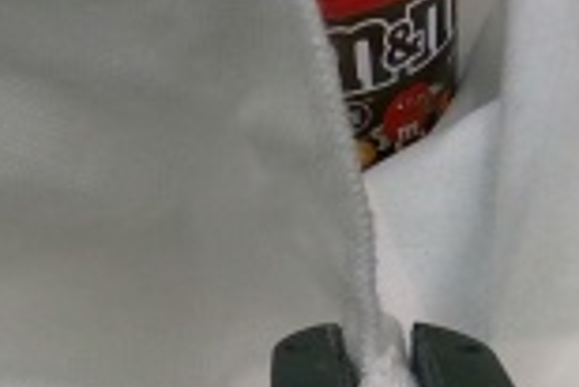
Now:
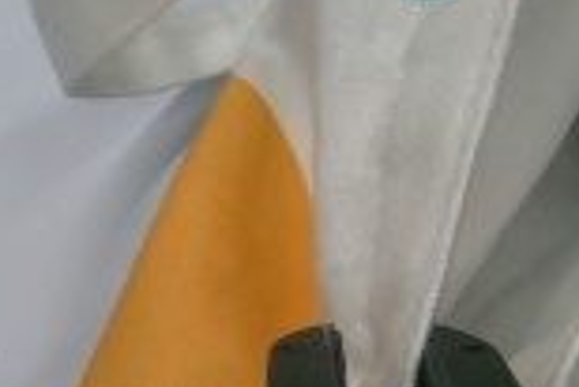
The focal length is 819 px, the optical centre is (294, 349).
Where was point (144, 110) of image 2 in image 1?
out of view
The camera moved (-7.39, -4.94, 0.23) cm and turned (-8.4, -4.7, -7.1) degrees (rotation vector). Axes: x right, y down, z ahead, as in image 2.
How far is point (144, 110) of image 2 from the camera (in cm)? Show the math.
In image 1: out of view, so can't triangulate
Depth by eye ≈ 26.6 cm
